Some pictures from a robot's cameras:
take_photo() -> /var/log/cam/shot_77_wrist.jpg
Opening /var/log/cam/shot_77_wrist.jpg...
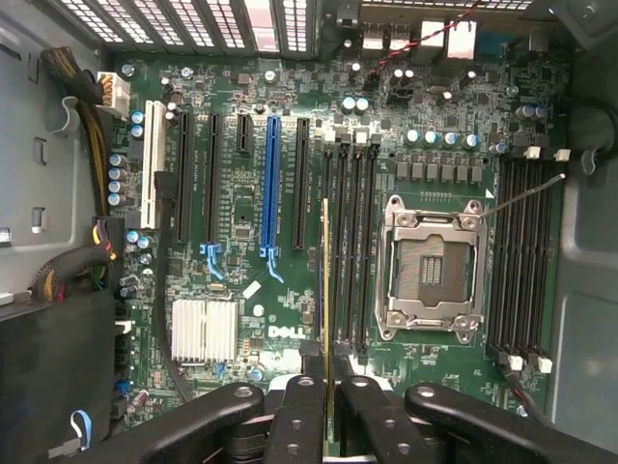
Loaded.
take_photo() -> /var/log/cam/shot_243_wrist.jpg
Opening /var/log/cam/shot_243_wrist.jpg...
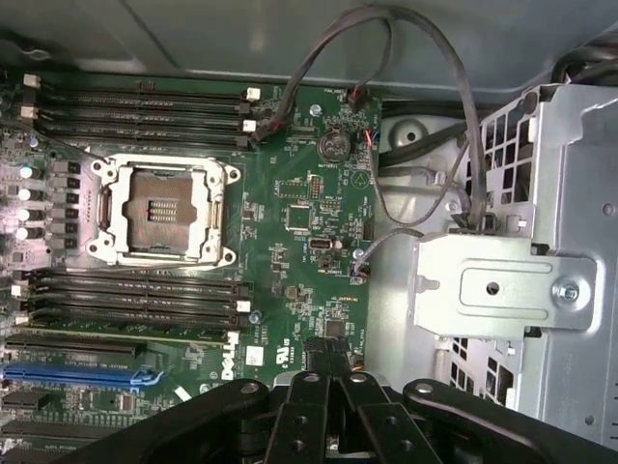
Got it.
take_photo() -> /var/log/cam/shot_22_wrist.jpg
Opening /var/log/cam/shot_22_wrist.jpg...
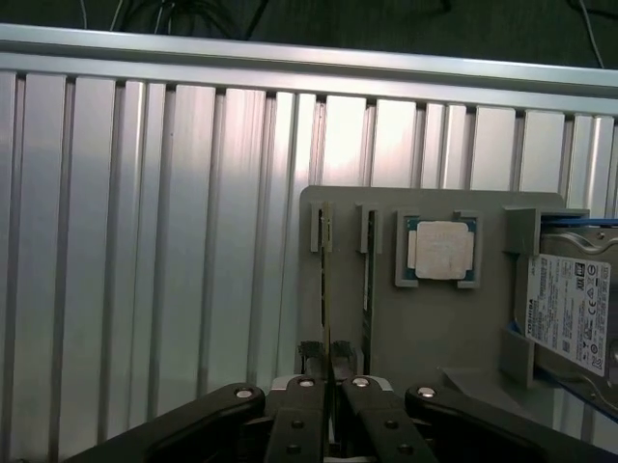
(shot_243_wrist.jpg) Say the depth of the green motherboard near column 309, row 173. about 0.258 m
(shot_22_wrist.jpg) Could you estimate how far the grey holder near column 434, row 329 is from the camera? about 0.296 m
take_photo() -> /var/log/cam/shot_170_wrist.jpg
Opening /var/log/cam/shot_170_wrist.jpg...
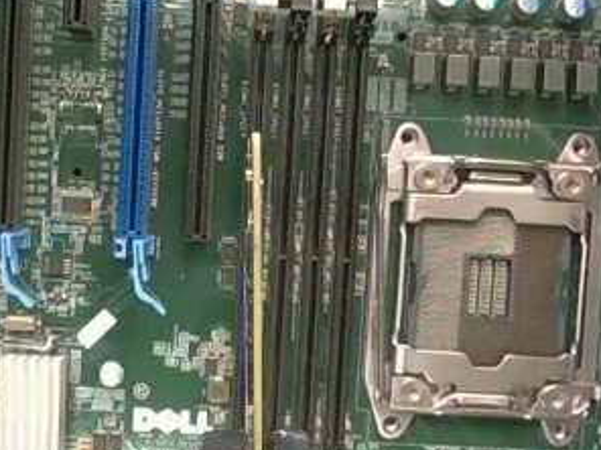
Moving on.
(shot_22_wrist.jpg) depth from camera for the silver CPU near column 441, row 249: about 0.282 m
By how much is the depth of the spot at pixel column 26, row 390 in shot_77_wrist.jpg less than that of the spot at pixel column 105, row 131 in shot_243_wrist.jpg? 0.085 m
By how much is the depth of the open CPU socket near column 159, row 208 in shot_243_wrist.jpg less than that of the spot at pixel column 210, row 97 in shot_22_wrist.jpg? 0.043 m
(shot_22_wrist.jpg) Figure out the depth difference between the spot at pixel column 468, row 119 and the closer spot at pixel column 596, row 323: about 0.097 m
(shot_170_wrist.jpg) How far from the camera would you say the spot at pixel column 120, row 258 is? about 0.257 m
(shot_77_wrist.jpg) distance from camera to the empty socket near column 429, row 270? about 0.268 m
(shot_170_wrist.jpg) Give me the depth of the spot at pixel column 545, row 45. about 0.266 m
